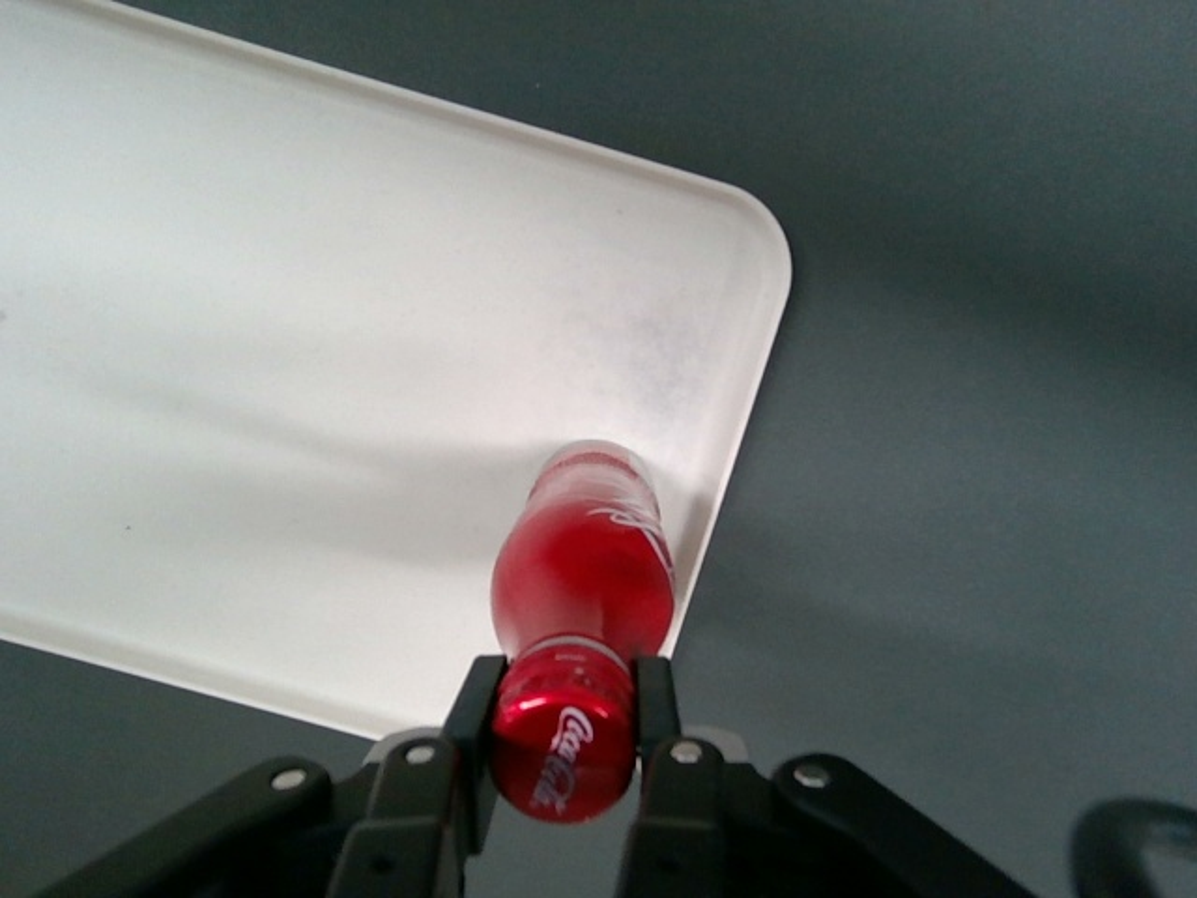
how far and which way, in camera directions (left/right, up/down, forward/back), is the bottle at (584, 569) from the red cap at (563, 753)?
Right: 2 millimetres, up: 22 millimetres, forward: 53 millimetres
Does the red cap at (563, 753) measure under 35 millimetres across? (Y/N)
Y
